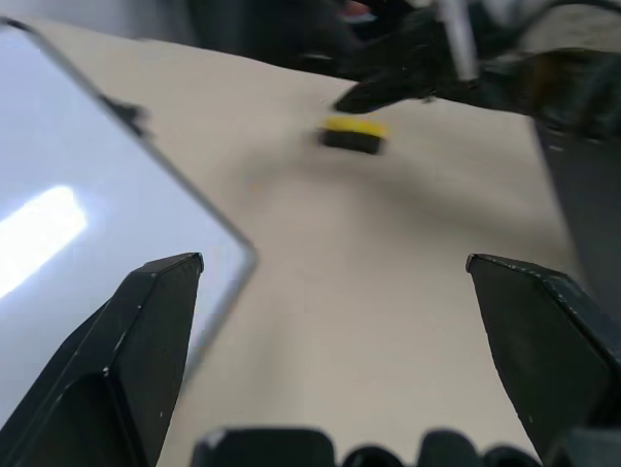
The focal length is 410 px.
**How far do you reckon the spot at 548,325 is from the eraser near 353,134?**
413 millimeters

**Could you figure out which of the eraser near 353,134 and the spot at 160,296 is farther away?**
the eraser near 353,134

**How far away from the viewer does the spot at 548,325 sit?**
72 millimeters

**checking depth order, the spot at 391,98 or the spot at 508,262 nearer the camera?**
the spot at 508,262

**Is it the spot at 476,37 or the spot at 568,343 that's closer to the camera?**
the spot at 568,343

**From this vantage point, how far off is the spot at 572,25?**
274 millimeters

